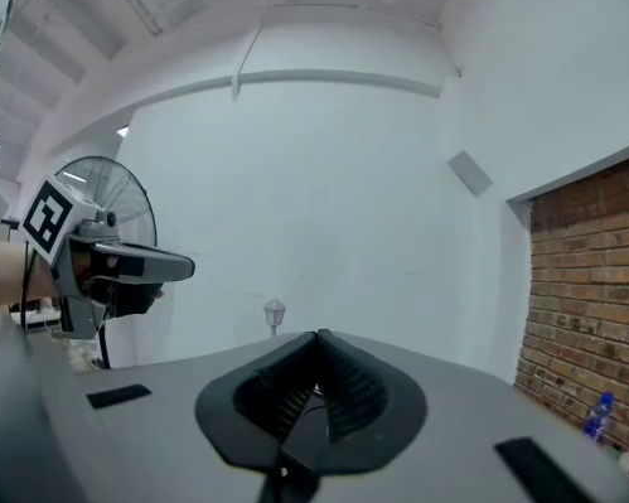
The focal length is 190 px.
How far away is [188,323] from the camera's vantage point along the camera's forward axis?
935mm

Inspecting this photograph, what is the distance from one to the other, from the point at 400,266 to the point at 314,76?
1302 mm

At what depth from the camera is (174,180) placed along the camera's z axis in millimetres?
998

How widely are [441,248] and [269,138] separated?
1127 millimetres

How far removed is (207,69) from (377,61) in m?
1.299

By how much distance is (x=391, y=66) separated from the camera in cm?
88.9

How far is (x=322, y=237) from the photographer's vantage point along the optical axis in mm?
916

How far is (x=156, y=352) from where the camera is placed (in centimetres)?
93.4

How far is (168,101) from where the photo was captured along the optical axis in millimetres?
1064

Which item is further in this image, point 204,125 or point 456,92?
point 204,125

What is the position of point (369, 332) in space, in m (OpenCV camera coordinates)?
(0.265, 0.392, 0.874)

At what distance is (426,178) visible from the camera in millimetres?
896

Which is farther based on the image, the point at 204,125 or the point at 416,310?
the point at 204,125

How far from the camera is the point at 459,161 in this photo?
2.645 feet

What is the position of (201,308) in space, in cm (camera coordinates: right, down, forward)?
(-61.2, 31.7, 93.6)

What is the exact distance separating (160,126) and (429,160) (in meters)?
1.905

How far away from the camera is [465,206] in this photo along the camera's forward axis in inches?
34.37

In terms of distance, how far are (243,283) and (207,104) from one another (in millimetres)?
1281

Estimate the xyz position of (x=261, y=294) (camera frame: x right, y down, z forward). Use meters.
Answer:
(-0.261, 0.214, 0.921)

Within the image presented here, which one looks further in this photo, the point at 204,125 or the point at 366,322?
the point at 204,125

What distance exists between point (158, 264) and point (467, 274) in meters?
1.194
